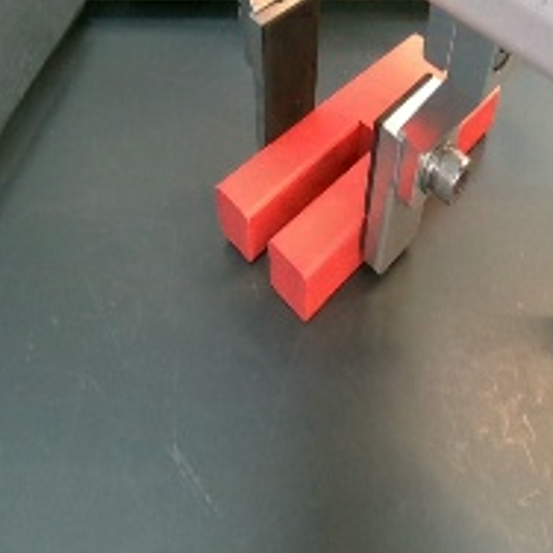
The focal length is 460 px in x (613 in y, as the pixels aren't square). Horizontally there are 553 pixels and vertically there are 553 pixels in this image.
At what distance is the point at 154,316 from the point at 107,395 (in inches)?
0.86

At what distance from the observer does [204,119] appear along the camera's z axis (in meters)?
0.189

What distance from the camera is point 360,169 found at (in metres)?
0.142

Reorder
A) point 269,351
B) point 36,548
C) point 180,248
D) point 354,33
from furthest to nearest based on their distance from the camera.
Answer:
point 354,33
point 180,248
point 269,351
point 36,548

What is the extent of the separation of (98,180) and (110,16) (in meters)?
0.101

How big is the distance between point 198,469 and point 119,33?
180 millimetres

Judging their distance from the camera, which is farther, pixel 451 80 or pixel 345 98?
pixel 345 98

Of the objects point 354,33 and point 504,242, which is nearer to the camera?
point 504,242

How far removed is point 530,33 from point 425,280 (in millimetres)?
82

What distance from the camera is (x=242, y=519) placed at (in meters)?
0.106

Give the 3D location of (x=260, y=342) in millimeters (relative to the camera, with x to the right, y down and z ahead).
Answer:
(-4, 14, 131)

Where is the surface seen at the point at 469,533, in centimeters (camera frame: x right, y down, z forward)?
(4.3, 4.3, 10.0)

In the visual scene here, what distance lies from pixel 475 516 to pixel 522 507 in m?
0.011

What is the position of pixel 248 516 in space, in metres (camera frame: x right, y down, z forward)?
(-0.006, 0.041, 0.106)

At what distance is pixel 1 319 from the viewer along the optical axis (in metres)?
0.141

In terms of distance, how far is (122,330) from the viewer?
0.136 meters

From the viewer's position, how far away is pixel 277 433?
11.6cm

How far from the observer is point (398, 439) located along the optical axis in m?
0.113

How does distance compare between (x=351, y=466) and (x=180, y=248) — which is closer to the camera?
(x=351, y=466)

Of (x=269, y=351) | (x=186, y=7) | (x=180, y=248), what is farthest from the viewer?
(x=186, y=7)

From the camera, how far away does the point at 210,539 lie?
104 millimetres

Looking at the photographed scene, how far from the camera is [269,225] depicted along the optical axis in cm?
14.1

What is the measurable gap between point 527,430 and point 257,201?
0.283 ft
